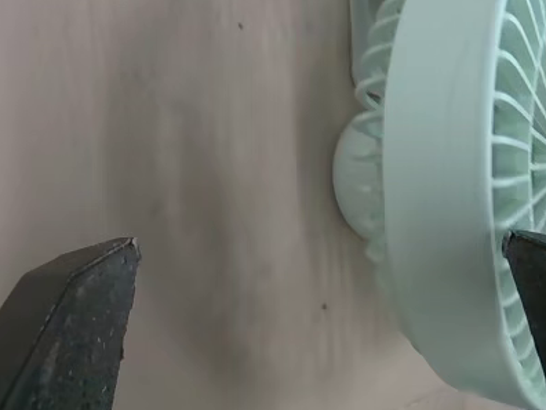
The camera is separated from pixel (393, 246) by 11.2 centimetres.
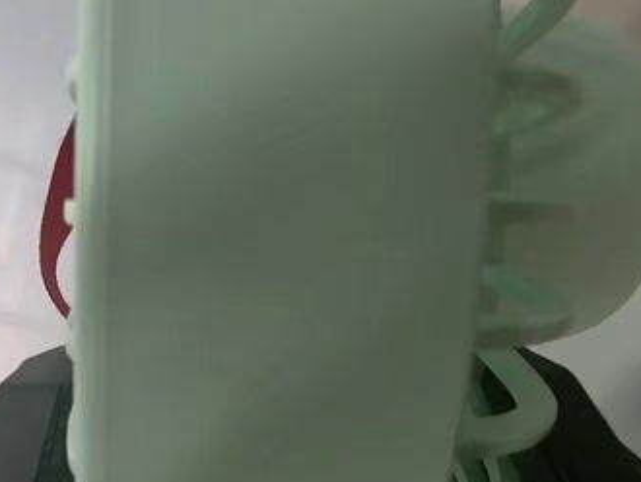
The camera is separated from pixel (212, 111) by 5.7 centimetres.
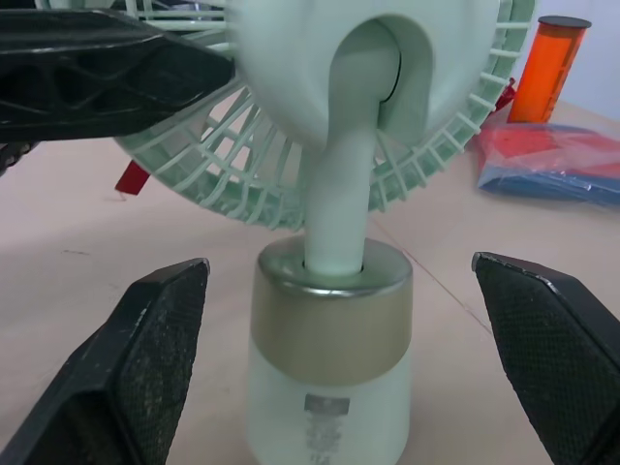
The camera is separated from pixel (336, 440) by 13.2 centimetres.
